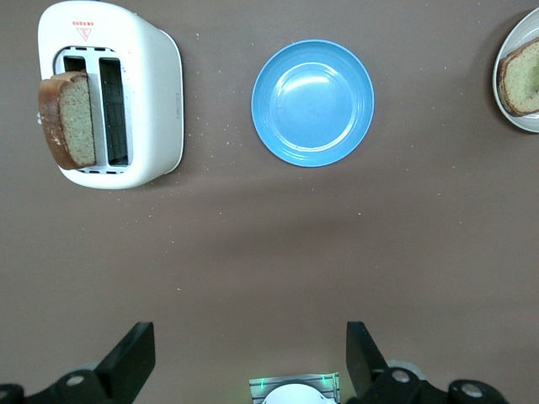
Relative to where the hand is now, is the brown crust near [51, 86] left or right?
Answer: Should be left.
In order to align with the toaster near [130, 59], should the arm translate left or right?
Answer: Pretty sure it's left.
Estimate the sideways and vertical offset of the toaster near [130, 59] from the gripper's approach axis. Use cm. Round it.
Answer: Move 16 cm to the left and 21 cm up.
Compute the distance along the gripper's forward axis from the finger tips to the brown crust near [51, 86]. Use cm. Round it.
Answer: Roughly 18 cm ahead of the tips.
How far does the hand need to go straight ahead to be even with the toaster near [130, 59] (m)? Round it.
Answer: Close to 0.24 m.
